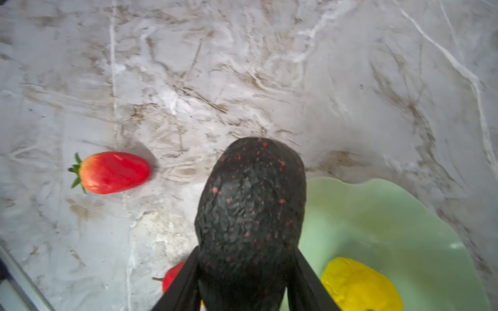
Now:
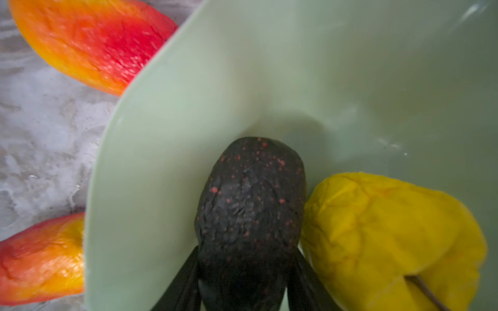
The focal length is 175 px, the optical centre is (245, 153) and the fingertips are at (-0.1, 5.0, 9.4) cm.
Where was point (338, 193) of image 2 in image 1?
[338, 271]
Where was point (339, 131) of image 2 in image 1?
[339, 234]
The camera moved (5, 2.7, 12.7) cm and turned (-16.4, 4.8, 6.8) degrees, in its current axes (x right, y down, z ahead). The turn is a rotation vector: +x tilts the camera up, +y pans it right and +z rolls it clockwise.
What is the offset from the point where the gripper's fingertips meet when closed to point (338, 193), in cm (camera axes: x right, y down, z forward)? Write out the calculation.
Same point in image 1: (338, 271)
Lens distortion: small, but non-square pixels can throw off triangulation
Depth by eye ≈ 8.4 cm
Right of the camera = (x - centre x) * depth / focal length = (338 - 245) * 8.4 / 175 = 4.5 cm
Down from the camera = (y - centre y) * depth / focal length = (193 - 153) * 8.4 / 175 = 1.9 cm
Offset = (right, down, depth) - fingertips = (4.5, 1.9, 8.4) - (-0.1, 5.0, 9.4) = (4.6, -3.1, -1.0) cm
Between the fingers? no
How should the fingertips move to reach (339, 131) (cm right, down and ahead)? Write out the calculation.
Same point in image 1: (339, 234)
Lens distortion: small, but non-square pixels can throw off triangulation
Depth by eye ≈ 11.4 cm
Right of the camera = (x - centre x) * depth / focal length = (339 - 245) * 11.4 / 175 = 6.1 cm
Down from the camera = (y - centre y) * depth / focal length = (131 - 153) * 11.4 / 175 = -1.4 cm
Offset = (right, down, depth) - fingertips = (6.1, -1.4, 11.4) - (-0.1, 5.0, 9.4) = (6.2, -6.4, 2.0) cm
Between the fingers? no
